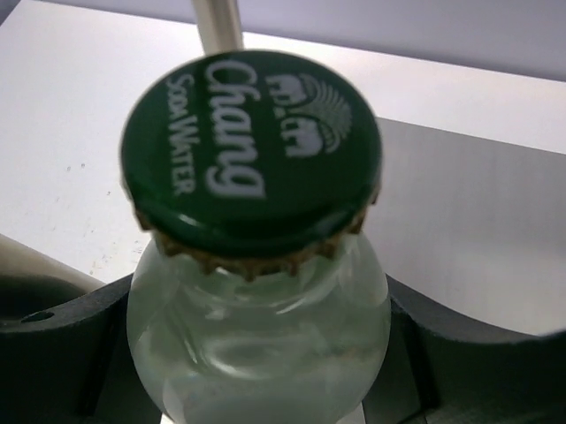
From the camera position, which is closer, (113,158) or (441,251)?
(441,251)

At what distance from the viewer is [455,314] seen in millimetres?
79

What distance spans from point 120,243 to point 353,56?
282 mm

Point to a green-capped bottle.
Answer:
(256,336)

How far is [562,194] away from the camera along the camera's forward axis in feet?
0.722

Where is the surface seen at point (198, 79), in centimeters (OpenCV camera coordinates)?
(-1.7, -2.7, 6.9)

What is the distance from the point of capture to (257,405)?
0.076m

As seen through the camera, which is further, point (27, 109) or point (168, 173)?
point (27, 109)

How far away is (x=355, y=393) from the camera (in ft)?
0.275

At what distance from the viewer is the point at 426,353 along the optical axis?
0.208 feet

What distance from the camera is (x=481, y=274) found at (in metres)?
0.201

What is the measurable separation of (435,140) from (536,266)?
0.326 feet

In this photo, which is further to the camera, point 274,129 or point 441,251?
point 441,251

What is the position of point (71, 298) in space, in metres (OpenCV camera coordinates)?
(-0.067, 0.027, 0.110)

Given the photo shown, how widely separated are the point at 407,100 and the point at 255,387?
1.023 ft

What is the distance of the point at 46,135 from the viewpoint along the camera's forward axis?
12.99 inches

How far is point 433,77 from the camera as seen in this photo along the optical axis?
33.2cm

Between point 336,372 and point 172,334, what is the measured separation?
38mm
